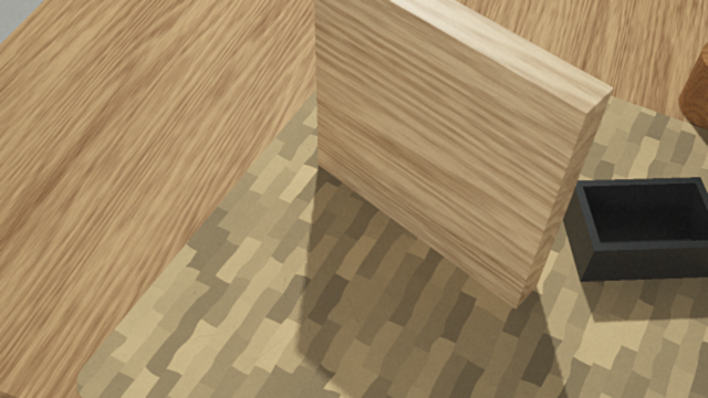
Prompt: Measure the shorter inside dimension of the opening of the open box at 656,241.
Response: 4.7 cm

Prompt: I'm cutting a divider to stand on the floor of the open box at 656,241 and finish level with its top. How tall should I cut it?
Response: 3.1 cm

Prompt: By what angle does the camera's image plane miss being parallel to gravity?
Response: 51°

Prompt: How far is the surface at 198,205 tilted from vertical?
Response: 90°

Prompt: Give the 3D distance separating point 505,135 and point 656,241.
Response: 18.5 cm

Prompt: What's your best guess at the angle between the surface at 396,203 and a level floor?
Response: 90°

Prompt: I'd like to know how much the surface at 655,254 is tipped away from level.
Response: 89°

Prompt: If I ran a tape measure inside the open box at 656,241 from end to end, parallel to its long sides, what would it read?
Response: 7.7 cm

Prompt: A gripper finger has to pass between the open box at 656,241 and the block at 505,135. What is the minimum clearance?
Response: 2.9 cm

